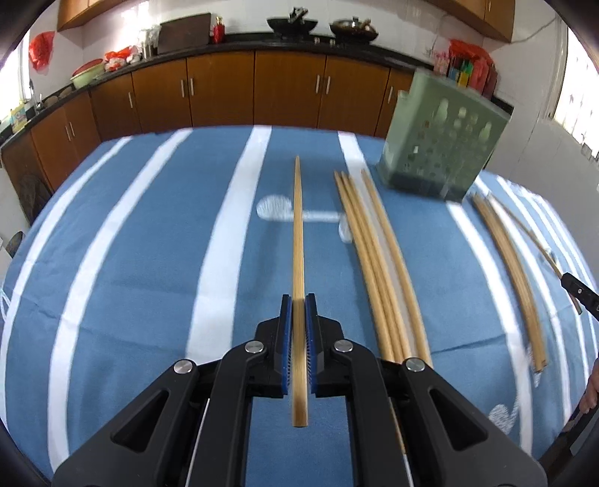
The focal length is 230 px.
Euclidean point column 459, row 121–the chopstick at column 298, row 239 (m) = 0.21
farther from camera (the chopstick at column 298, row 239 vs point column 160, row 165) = point column 160, row 165
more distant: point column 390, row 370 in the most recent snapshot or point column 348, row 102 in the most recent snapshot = point column 348, row 102 in the most recent snapshot
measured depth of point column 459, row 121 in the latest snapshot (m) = 0.17
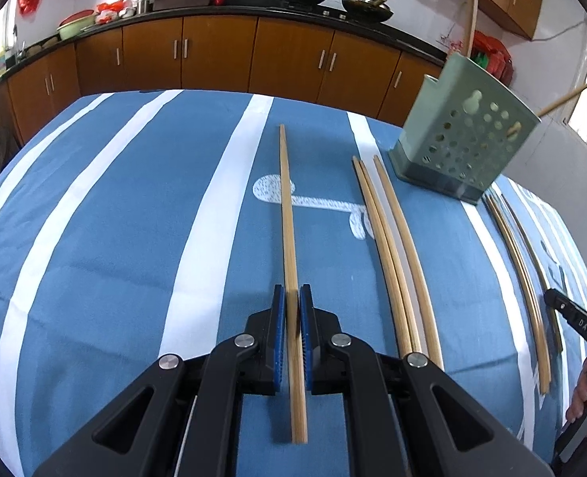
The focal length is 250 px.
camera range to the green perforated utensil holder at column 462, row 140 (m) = 0.18
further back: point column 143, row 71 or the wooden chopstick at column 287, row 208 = point column 143, row 71
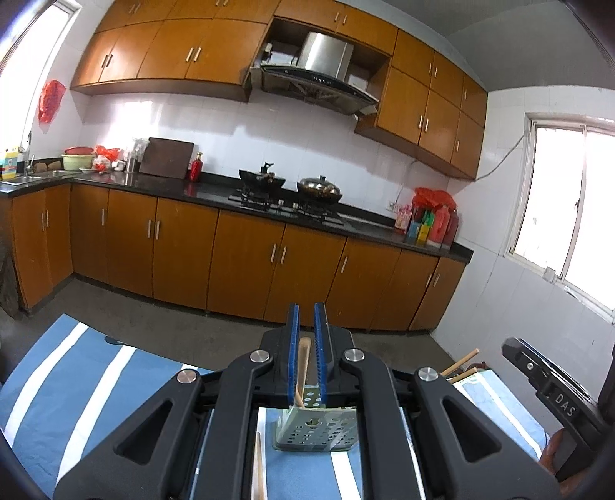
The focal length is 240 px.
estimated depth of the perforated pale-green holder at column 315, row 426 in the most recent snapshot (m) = 0.24
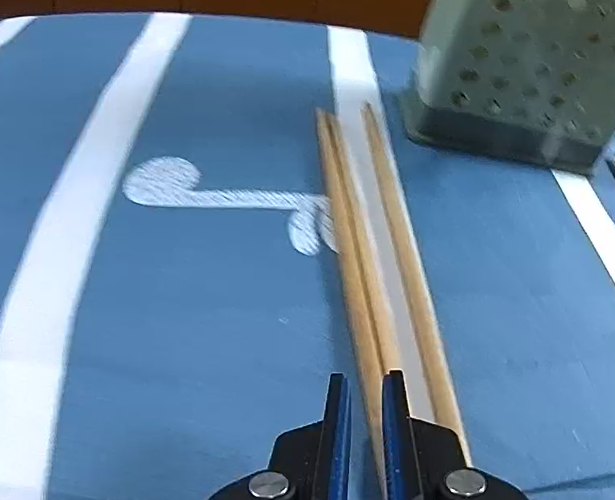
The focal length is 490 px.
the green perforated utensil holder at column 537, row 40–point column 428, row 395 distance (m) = 0.18
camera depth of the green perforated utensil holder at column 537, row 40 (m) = 0.21
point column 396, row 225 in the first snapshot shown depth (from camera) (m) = 0.21
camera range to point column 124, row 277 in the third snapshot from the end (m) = 0.12
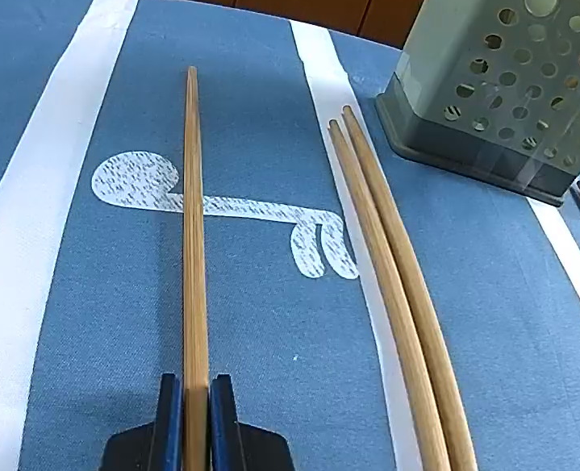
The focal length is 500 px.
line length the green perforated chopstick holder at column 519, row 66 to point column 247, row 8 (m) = 1.22
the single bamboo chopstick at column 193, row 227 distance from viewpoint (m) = 0.16
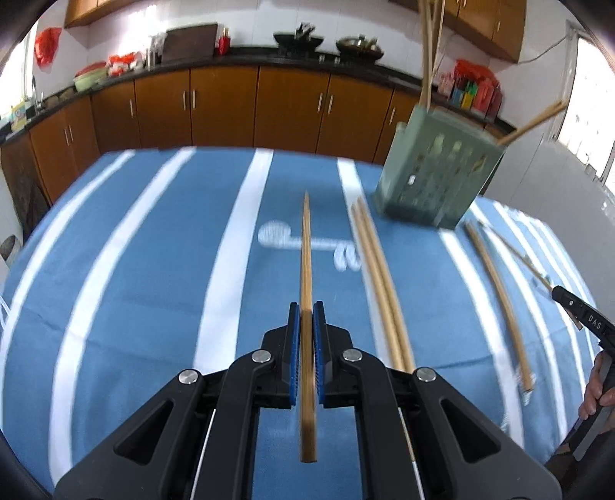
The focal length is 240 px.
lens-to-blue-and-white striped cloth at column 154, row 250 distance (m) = 0.19
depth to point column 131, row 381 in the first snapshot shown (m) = 0.10
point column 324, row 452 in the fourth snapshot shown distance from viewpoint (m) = 0.08
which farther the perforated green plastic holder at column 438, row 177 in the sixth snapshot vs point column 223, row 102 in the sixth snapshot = point column 223, row 102 in the sixth snapshot
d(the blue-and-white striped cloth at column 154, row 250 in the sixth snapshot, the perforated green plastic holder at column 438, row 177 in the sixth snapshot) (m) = 0.31
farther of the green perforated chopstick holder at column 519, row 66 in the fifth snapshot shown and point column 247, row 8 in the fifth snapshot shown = point column 247, row 8 in the fifth snapshot shown
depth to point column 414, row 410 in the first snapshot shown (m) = 0.04
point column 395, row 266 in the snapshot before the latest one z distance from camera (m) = 0.19
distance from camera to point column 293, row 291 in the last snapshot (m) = 0.19
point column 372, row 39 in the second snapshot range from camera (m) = 0.89
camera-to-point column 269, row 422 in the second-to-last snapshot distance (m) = 0.13
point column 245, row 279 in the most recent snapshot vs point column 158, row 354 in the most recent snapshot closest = point column 158, row 354 in the most recent snapshot
